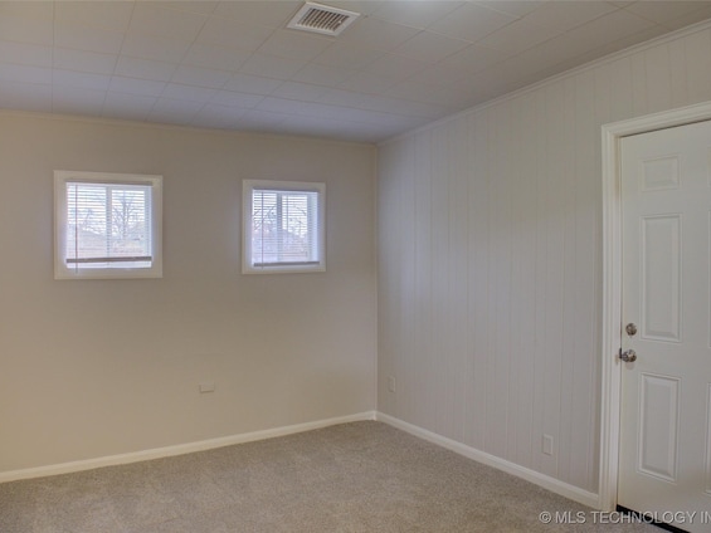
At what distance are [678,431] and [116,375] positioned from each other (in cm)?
363

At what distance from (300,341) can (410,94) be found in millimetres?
2295

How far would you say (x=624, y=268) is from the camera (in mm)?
2894

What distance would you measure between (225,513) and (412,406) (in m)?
1.88

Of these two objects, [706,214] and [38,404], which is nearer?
[706,214]

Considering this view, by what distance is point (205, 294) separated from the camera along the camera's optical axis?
428 cm

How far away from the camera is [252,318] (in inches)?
176

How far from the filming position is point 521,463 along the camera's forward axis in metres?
3.49

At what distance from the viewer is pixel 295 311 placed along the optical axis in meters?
4.64

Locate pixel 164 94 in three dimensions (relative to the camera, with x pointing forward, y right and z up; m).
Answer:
(3.37, -1.19, 1.07)

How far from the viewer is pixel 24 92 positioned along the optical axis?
3272 mm

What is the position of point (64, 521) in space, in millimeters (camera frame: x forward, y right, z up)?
(3069, -1645, -1443)

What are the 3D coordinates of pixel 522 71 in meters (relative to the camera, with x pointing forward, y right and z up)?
(3.03, 0.95, 1.11)

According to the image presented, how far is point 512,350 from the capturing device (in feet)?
11.6

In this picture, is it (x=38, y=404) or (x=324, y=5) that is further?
(x=38, y=404)

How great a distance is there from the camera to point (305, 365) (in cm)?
468

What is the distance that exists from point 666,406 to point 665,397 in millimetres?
44

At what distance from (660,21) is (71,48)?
278 cm

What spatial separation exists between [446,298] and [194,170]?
220 centimetres

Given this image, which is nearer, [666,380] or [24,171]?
[666,380]

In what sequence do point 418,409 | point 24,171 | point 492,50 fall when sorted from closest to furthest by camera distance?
point 492,50, point 24,171, point 418,409

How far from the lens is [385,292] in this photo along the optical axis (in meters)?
4.87

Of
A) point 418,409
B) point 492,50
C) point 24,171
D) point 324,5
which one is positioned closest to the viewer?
point 324,5
